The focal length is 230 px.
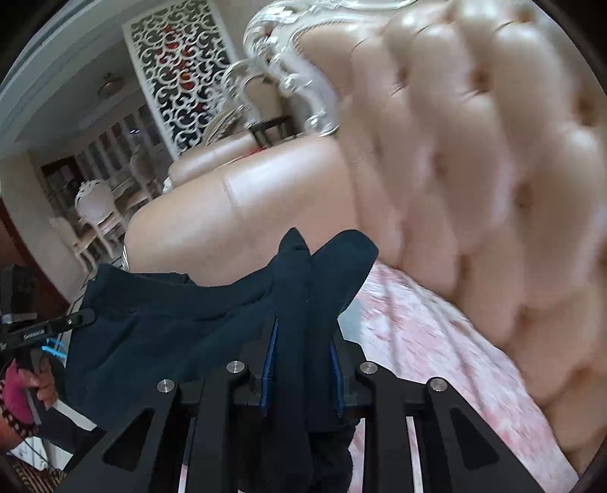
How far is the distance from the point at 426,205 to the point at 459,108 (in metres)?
0.150

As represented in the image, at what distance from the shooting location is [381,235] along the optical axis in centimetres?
40.4

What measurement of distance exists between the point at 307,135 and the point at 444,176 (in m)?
0.305

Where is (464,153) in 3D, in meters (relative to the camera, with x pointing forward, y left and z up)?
(0.200, -0.191, 0.125)

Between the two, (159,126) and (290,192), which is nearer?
(290,192)

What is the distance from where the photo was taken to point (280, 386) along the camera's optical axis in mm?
90

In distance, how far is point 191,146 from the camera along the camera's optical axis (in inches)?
73.59

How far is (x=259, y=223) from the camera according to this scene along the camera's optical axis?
0.384m

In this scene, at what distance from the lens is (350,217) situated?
424 millimetres

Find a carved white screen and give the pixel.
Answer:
(178,68)

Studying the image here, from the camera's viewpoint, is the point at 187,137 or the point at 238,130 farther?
the point at 187,137

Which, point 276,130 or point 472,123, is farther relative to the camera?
point 276,130

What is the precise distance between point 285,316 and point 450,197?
0.264 metres

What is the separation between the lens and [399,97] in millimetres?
245

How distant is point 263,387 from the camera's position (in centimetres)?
7.2

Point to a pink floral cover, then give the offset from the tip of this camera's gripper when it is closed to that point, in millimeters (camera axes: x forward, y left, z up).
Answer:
(417, 334), offset (143, -155, -60)

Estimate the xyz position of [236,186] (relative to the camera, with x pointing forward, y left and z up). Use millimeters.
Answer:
(374, 108, 128)

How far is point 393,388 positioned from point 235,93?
1282 millimetres

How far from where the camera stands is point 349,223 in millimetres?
428
